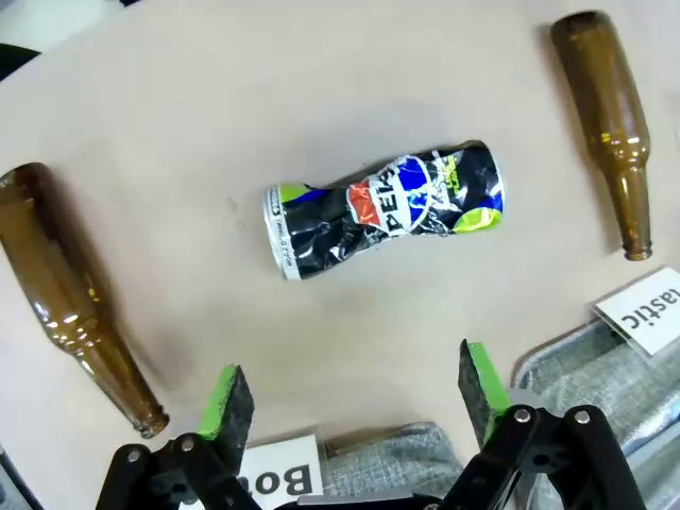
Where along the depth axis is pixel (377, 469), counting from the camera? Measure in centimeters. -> About 22.5 cm.
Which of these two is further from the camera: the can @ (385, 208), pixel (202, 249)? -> Pixel (202, 249).
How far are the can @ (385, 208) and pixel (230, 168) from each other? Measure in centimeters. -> About 10.4 cm.
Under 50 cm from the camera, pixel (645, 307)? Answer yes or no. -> Yes.
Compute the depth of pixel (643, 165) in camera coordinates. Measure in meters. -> About 0.219 m.
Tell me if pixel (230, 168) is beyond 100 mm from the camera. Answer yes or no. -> Yes.
